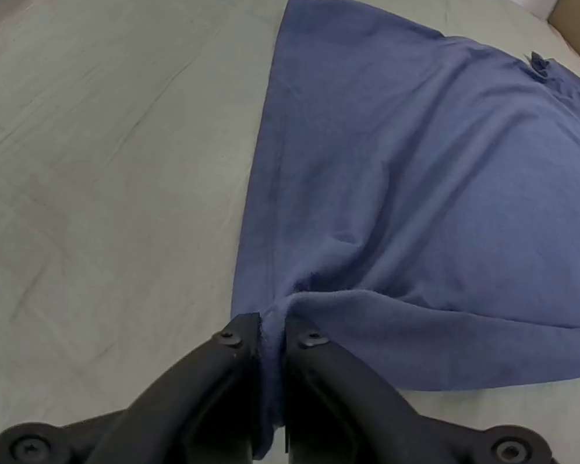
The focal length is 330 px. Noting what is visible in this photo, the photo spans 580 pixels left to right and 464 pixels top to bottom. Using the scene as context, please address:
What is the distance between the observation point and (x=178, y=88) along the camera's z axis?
0.245 meters

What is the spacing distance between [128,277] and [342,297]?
0.114 m

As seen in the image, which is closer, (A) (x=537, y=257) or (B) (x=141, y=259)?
(B) (x=141, y=259)

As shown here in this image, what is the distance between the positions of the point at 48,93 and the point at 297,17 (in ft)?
0.888

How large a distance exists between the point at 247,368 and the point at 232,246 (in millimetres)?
110

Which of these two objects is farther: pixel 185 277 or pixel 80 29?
pixel 80 29

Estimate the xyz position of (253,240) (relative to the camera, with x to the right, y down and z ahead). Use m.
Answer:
(-0.021, 0.005, 0.191)

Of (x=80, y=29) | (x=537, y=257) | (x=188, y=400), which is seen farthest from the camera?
(x=80, y=29)

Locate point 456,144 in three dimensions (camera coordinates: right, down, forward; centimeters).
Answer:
(14.9, -7.2, 26.3)

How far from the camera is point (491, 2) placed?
24.59 inches

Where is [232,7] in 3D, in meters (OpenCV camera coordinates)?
(-0.069, -0.273, 0.334)

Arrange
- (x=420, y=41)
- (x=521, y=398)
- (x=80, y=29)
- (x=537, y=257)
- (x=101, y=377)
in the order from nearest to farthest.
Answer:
(x=101, y=377) < (x=521, y=398) < (x=537, y=257) < (x=80, y=29) < (x=420, y=41)

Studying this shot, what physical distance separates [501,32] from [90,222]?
2.432 ft

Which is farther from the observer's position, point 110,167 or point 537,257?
point 537,257

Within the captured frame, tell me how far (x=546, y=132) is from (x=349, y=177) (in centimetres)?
30.0

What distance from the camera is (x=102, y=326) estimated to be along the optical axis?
15.1 centimetres

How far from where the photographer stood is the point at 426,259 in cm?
20.2

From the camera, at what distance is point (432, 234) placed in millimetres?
213

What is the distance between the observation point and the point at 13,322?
5.41 inches

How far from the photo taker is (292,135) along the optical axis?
23.9 cm

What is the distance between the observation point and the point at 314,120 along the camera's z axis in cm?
25.1

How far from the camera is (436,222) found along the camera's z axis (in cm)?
21.8

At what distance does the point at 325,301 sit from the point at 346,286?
0.052 metres
